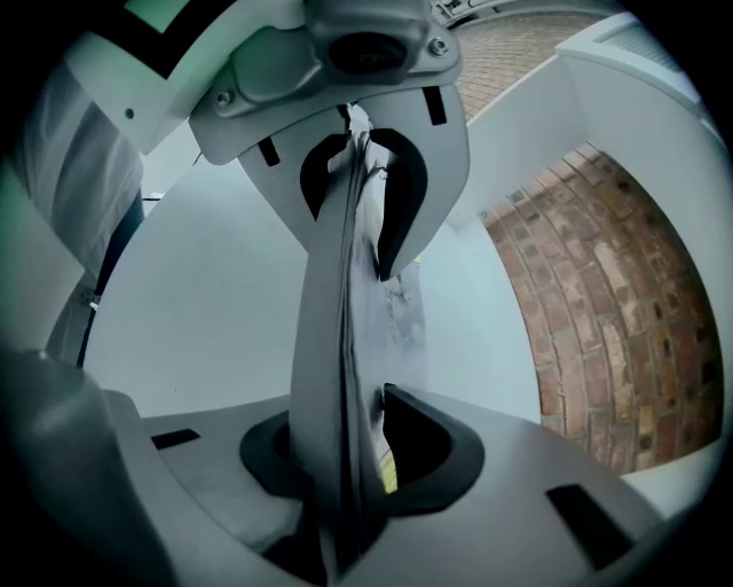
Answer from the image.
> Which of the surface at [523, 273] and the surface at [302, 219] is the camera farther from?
the surface at [523, 273]
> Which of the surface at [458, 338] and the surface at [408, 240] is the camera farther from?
the surface at [458, 338]
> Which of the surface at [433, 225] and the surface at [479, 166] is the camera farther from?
the surface at [479, 166]
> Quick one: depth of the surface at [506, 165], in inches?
12.0 in
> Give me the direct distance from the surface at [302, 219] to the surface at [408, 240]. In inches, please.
2.2 in
